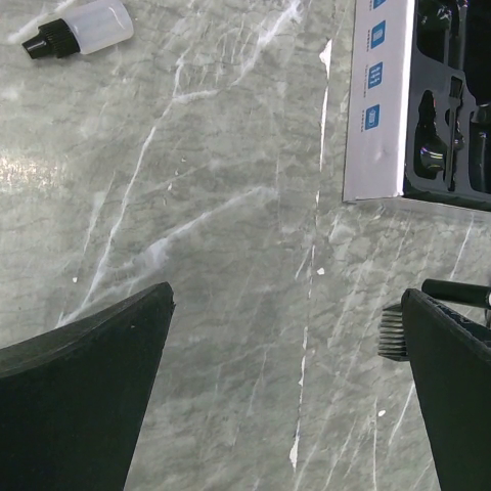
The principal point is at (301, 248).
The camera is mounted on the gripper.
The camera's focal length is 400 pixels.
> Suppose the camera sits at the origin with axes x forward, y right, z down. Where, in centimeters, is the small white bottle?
20.9, -10.6, -11.8
